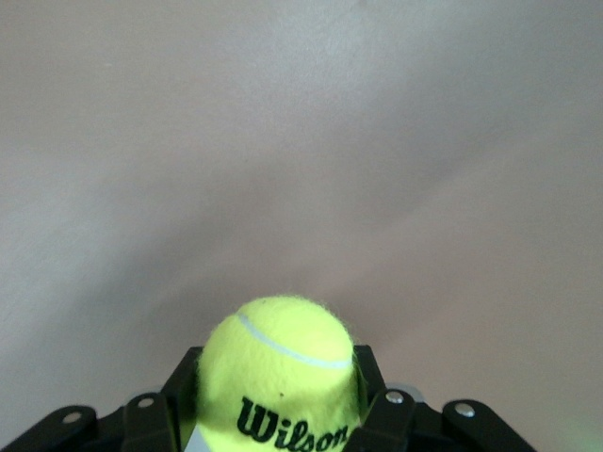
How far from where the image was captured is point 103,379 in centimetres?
33.2

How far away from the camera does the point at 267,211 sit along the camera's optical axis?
31.3 cm

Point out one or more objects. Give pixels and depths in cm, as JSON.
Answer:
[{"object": "ball", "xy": [282, 371], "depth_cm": 12.5}]

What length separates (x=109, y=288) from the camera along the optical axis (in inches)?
12.24

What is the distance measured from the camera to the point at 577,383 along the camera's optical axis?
0.416 m

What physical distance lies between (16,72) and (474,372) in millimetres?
491

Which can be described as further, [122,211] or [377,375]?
[122,211]

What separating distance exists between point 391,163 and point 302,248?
0.107 meters

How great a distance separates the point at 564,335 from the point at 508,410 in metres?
0.105

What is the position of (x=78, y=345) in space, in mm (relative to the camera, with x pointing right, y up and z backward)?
(-199, -104, -320)

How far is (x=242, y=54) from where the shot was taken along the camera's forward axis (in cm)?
27.7

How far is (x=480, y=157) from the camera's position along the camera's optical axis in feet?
1.071

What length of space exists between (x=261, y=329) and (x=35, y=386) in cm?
31.2

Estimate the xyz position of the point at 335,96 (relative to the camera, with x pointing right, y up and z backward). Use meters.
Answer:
(0.026, 0.106, -0.295)

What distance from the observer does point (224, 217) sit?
0.309m

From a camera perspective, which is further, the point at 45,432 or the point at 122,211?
the point at 122,211

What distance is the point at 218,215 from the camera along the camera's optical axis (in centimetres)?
30.7

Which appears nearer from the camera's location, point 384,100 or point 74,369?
point 384,100
